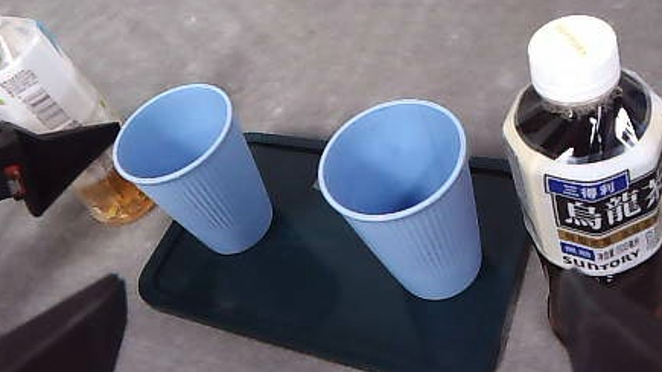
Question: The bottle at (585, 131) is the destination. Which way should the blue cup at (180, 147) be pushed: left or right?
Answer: Right

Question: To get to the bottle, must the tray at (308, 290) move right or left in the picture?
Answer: Right

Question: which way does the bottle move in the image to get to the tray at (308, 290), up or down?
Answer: Down

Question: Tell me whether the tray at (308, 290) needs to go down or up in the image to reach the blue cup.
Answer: Up

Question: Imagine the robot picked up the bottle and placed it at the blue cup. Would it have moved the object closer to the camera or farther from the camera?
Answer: Farther

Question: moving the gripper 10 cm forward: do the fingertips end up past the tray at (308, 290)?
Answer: No

